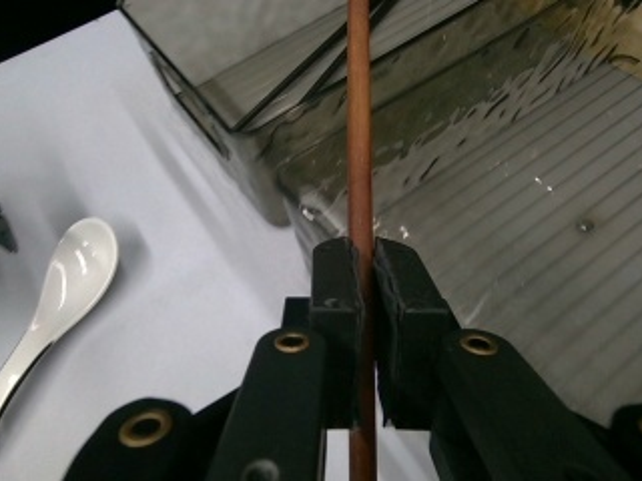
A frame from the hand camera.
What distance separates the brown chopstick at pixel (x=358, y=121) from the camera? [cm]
Close to 11.2cm.
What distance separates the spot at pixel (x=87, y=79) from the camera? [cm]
Close to 35.1cm.
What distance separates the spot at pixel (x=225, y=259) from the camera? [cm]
Close to 24.4cm.
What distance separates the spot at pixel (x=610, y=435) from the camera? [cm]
Close to 5.8cm.
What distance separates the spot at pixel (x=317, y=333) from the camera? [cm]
Close to 7.2cm.
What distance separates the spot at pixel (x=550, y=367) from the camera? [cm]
Close to 19.3cm.
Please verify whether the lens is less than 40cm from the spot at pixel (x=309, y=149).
yep
